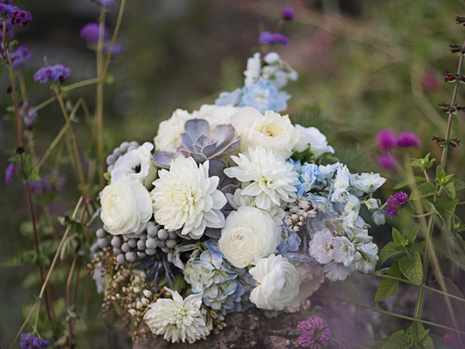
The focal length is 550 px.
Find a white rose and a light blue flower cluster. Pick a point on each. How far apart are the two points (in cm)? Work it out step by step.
White rose: pixel (265, 131), depth ≈ 63.8 cm
Light blue flower cluster: pixel (337, 217), depth ≈ 57.4 cm
Offset in the image plane ≈ 12.0 cm
Depth offset = 63.8 − 57.4 = 6.4 cm
Straight-line distance = √(offset in the image plane² + depth offset²) = √(12.0² + 6.4²) = 13.6 cm
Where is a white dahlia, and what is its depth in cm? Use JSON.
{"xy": [188, 198], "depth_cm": 57.2}
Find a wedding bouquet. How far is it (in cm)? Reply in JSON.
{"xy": [231, 213], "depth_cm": 59.4}
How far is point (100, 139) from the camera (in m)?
0.772
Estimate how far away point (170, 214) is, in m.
0.579
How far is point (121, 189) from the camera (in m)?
0.600
